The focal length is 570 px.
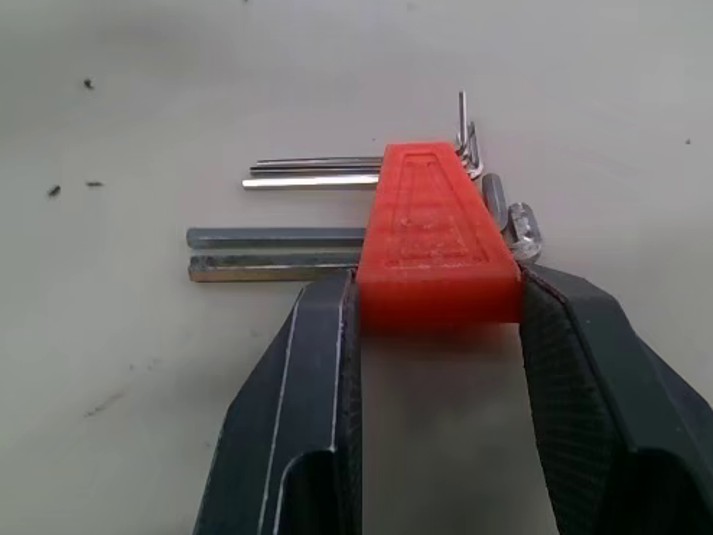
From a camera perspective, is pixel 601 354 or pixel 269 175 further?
pixel 269 175

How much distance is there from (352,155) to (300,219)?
0.024 m

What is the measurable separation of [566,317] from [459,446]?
3.5 centimetres

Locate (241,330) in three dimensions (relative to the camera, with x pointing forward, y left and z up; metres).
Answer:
(0.112, 0.023, -0.013)

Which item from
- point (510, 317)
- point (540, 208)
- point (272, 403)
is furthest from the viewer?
point (540, 208)

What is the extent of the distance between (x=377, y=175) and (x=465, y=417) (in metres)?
0.059

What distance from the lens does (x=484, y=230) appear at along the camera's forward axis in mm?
101

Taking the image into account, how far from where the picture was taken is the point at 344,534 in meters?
0.064

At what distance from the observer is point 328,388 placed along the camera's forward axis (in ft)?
0.215

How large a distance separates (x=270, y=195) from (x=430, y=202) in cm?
4.1

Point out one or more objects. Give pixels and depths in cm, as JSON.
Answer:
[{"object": "orange holder", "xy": [436, 238], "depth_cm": 10.0}]

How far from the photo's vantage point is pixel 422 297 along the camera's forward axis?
0.092 metres

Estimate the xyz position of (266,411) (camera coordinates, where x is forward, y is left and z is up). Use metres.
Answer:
(0.064, 0.010, -0.016)

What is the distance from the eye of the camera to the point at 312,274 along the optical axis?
120mm

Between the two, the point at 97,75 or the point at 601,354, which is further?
the point at 97,75

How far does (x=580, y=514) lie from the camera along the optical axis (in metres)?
0.067

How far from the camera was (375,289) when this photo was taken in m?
0.092

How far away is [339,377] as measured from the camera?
0.067m
